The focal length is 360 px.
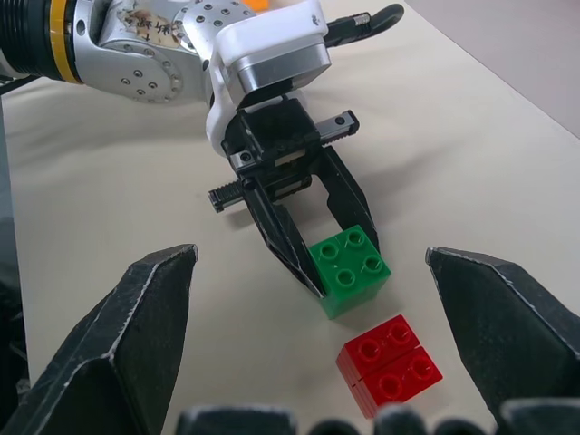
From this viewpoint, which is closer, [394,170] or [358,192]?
[358,192]

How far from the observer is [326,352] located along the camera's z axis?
0.610 feet

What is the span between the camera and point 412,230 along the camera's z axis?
8.78 inches

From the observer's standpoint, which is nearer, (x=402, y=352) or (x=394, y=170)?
(x=402, y=352)

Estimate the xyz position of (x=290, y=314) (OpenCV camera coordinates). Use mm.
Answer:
(2, 52, 195)

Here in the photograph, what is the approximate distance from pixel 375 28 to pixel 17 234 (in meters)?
0.24

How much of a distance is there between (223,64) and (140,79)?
0.343 ft

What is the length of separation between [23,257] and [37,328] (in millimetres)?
50

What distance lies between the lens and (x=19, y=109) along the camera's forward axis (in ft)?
0.94

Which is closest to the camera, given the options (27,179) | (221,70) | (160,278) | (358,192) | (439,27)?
(160,278)

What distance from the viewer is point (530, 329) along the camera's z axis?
0.07 metres

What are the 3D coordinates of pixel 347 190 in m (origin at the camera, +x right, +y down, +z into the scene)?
(0.033, -0.015, 0.197)

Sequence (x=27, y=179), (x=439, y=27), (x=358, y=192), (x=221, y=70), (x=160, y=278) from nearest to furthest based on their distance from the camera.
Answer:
(x=160, y=278) → (x=221, y=70) → (x=358, y=192) → (x=27, y=179) → (x=439, y=27)

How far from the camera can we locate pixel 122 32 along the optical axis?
20.8 cm

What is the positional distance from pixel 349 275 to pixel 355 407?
0.209 feet

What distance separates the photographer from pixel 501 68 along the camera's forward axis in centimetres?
31.8

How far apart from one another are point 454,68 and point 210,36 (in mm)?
223

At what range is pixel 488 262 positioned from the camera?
3.08 inches

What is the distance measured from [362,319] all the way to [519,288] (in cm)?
13.2

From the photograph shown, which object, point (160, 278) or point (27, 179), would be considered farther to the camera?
point (27, 179)

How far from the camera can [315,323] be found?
0.635 ft

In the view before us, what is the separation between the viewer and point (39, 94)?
29.5cm

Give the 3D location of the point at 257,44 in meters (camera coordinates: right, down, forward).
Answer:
(-0.011, -0.066, 0.136)
